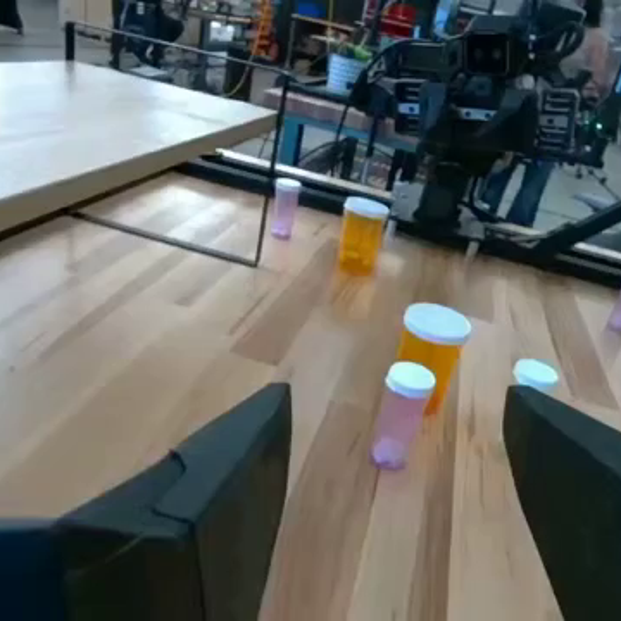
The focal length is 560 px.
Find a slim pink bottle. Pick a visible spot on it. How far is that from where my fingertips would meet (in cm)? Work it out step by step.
Where the fingertips would meet: pixel (409, 413), depth ≈ 11.0 cm
Slim pink bottle: pixel (287, 200), depth ≈ 60.5 cm
Ahead = object depth - fingertip depth = 60.5 - 11.0 = 49.5 cm
Right of the fingertips ≈ -8.7 cm
Down from the fingertips ≈ -14.4 cm
Straight-line distance = √(ahead² + right² + down²) = √(49.5² + (-8.7)² + (-14.4)²) = 52.3 cm
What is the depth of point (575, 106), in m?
0.537
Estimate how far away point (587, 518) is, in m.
0.077
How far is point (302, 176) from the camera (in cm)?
80.9
